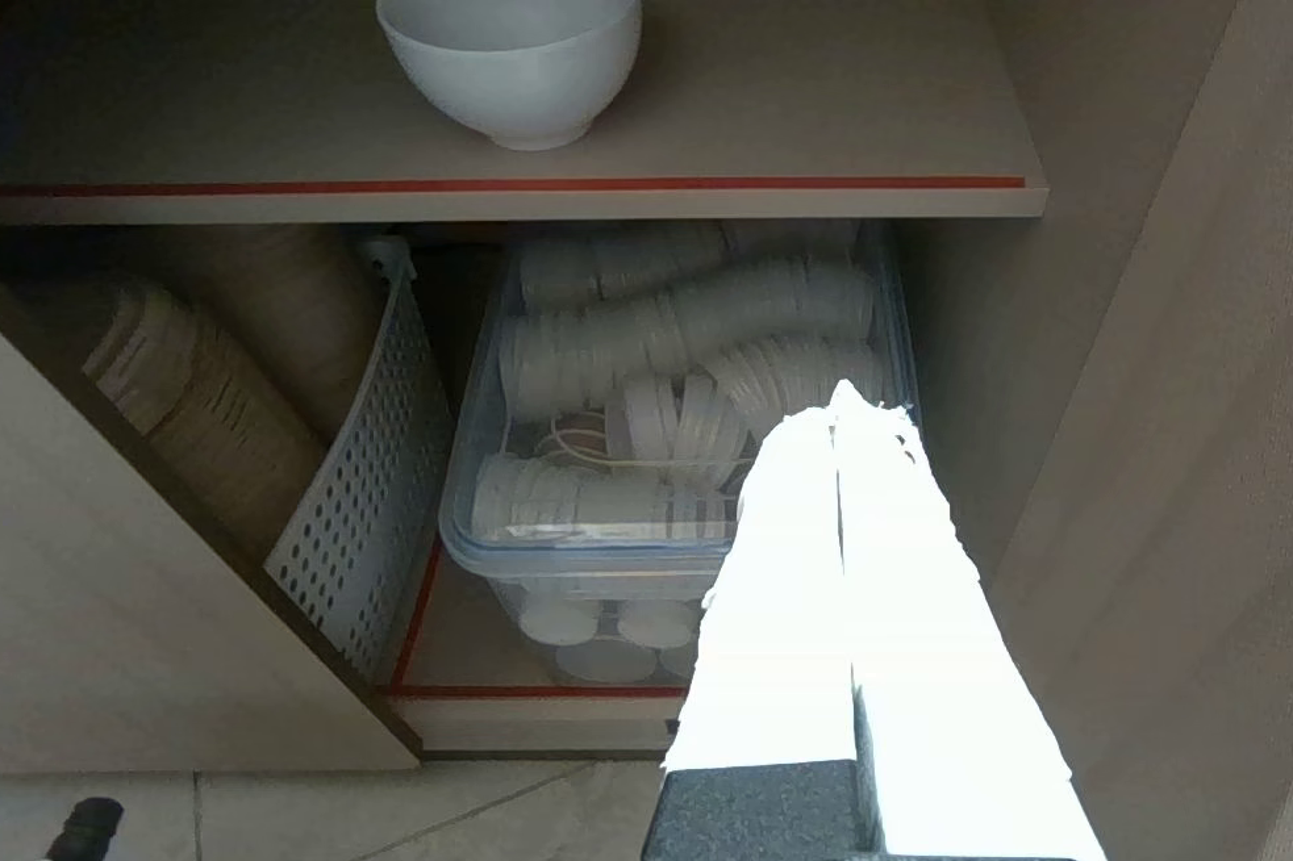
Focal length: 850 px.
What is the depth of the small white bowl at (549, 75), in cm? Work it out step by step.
True size ≈ 9.6 cm
Edges: (405, 75), (629, 75)
Size in the image = 629 - 405 = 224 px
Depth = focal length * true size / size in the image = 850 * 9.6 / 224 = 36.4 cm
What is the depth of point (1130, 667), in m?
0.317
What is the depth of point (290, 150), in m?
0.404
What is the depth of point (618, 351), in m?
0.621
